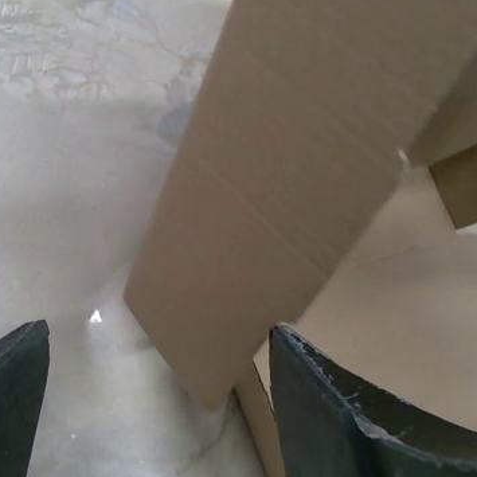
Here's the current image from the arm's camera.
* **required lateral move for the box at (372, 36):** Right.
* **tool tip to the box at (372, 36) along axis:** 3 cm.
